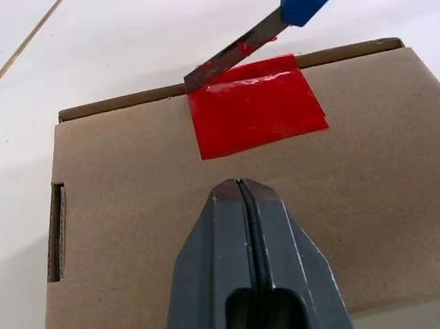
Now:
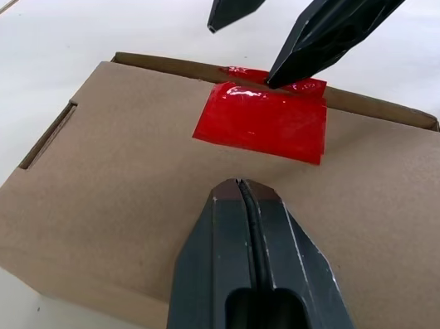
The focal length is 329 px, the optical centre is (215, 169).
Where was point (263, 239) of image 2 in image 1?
on the gripper
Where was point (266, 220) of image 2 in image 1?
on the gripper
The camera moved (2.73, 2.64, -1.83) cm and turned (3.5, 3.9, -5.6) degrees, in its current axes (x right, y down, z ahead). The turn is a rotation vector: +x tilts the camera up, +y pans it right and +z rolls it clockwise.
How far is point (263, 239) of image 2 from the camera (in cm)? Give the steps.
In image 1: it moves with the camera, so can't triangulate
Estimated depth ≈ 6.6 cm
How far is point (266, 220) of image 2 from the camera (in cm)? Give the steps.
In image 1: it moves with the camera, so can't triangulate
Estimated depth ≈ 7.4 cm
